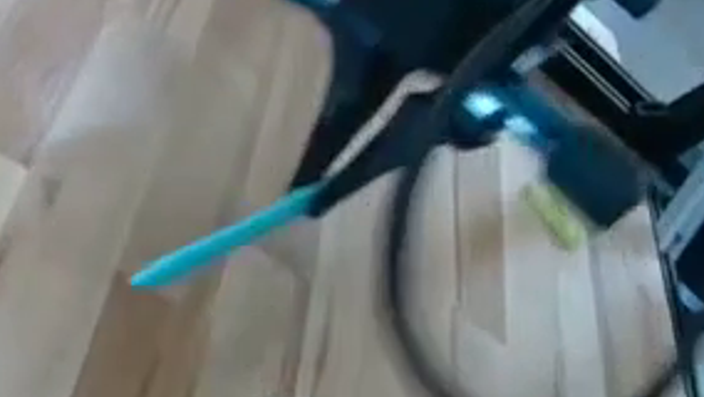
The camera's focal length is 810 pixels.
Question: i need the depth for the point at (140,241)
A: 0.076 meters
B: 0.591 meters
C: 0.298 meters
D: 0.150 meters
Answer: C

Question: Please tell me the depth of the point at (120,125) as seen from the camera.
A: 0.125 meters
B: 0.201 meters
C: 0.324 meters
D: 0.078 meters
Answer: C

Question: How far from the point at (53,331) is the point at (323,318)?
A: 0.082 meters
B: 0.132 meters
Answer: B

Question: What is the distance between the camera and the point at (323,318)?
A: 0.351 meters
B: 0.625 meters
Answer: A

